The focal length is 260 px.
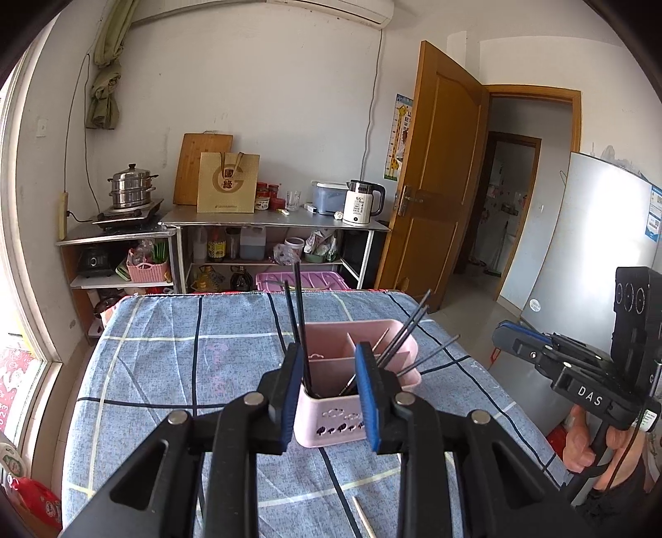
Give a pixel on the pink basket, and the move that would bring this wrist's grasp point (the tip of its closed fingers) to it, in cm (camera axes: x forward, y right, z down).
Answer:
(331, 418), offset (13.6, 0.5, 12.0)

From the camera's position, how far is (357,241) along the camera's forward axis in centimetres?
159.6

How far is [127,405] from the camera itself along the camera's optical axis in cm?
25.8

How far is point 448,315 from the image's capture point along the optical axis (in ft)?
6.837

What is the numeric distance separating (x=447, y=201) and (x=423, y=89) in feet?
2.520

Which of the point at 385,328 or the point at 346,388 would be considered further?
the point at 385,328

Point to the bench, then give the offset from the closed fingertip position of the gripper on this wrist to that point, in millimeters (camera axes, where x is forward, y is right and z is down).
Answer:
(165,372), offset (205, -263, 108)

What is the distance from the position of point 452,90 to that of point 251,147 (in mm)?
1325

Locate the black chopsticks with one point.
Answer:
(298, 314)

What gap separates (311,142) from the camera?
4.702ft

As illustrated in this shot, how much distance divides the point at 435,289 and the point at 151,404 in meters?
2.013

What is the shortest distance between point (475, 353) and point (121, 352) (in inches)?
79.62

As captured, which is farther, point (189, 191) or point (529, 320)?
point (189, 191)

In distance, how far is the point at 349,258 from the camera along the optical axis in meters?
1.674

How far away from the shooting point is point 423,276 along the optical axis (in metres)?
1.768

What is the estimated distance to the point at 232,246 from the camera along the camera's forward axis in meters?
1.460

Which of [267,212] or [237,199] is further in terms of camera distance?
[267,212]

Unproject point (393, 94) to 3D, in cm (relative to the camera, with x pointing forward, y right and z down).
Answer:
(140.5, 47.2, -136.4)

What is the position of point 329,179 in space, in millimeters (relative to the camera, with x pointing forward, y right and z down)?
(1587, 17, -692)

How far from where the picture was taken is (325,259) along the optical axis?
1677 mm
